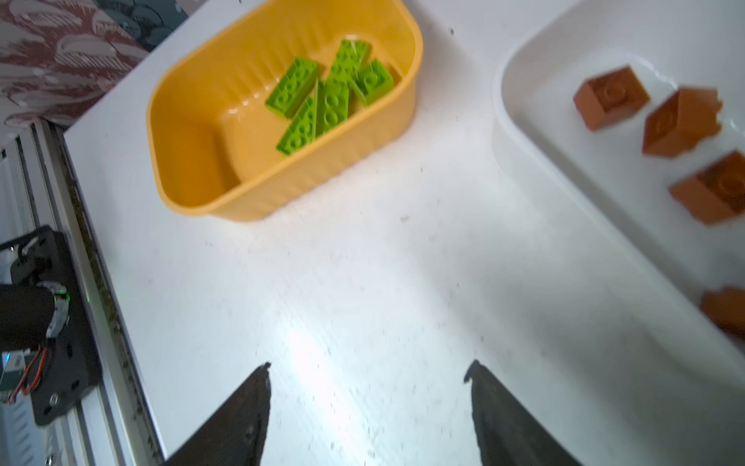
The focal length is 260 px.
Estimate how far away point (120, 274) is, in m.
0.29
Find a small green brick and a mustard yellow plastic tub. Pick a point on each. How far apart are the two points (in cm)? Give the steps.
Small green brick: at (291, 91), depth: about 27.9 cm
Mustard yellow plastic tub: at (223, 173), depth: about 28.6 cm
Difference across the image: about 11.1 cm
Depth difference = 28.6 - 27.9 = 0.7 cm
Straight-line distance = sqrt(difference across the image^2 + depth difference^2) = sqrt(11.1^2 + 0.7^2) = 11.1 cm
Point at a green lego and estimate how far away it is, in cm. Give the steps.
Location: (353, 52)
Opposite edges: (339, 83), (358, 40)
Size in the image = sqrt((358 - 339)^2 + (83 - 40)^2) = 47 px
Actual size: about 5.0 cm
Depth = focal length * actual size / size in the image = 260 * 5.0 / 47 = 27.7 cm
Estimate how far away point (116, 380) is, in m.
0.26
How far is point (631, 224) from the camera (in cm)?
18.8
